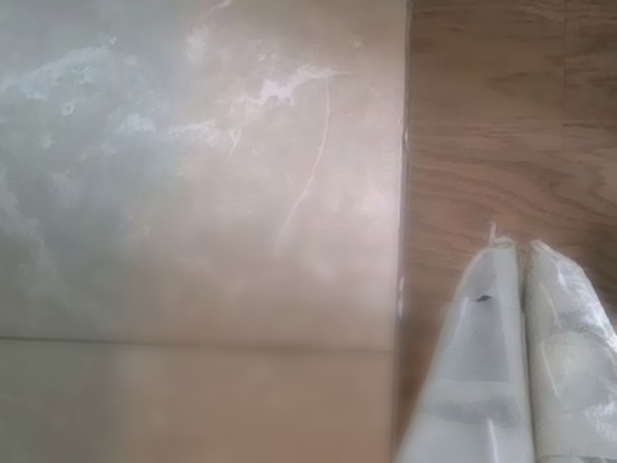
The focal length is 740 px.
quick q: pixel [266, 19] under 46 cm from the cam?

No.

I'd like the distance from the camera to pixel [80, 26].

68.4 cm.

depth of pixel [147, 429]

61.7 cm.

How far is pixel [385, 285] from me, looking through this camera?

60.1 cm.

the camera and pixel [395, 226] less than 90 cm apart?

Yes.

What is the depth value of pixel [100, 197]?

65.6 cm.

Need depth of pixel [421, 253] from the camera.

60.2 cm.

